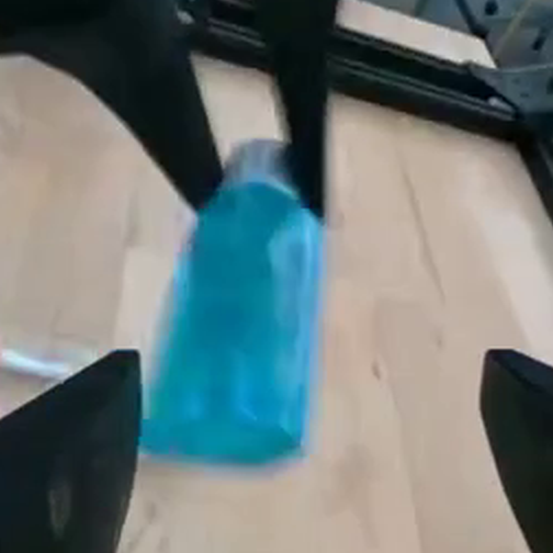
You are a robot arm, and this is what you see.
Could a parallel gripper set to 8 centimetres close around the blue bottle?
Yes.
Find the distance between the blue bottle and the camera. Use a full sentence.
The depth of the blue bottle is 14 centimetres.
